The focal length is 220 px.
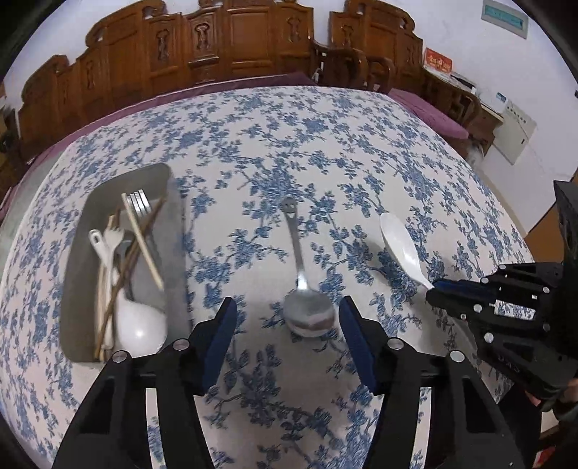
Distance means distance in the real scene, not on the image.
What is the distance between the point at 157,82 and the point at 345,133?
43.90 inches

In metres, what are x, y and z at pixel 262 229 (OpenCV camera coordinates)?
(-0.028, -0.016, 0.232)

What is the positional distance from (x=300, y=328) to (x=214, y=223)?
0.146m

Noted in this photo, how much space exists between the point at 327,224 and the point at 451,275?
0.166 metres

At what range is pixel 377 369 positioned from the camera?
0.218 feet

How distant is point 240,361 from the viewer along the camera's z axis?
15.9 centimetres

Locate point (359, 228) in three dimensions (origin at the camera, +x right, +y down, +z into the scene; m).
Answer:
(0.080, -0.019, 0.240)

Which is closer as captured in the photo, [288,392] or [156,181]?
[288,392]

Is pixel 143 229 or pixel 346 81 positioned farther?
pixel 346 81

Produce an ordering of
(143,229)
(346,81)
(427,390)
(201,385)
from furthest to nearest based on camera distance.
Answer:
1. (346,81)
2. (143,229)
3. (427,390)
4. (201,385)

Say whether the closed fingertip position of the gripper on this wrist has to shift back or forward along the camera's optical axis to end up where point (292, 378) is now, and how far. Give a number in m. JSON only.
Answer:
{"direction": "forward", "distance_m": 0.023}

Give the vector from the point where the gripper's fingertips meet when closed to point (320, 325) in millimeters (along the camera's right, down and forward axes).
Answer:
(24, 26, 28)

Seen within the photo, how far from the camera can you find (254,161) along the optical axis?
0.294 m

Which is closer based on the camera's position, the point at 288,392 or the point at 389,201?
the point at 288,392

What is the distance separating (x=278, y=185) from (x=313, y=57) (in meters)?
1.125

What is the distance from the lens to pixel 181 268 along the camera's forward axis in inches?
7.67

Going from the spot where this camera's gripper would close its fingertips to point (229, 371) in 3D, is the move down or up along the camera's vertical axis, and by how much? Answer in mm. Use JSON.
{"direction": "down", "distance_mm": 67}

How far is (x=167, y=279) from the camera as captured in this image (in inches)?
6.28

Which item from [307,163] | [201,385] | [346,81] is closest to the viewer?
[201,385]

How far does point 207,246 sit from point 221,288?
0.162 feet

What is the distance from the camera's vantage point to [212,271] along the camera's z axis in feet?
0.663

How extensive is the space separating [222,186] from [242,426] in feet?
0.860

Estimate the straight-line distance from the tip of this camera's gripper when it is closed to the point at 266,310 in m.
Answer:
0.061

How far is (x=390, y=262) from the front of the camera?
0.218 meters

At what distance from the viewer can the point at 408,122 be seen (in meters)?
0.448

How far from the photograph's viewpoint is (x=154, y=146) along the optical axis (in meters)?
0.325

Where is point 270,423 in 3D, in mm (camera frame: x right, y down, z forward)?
(-14, 139, 131)
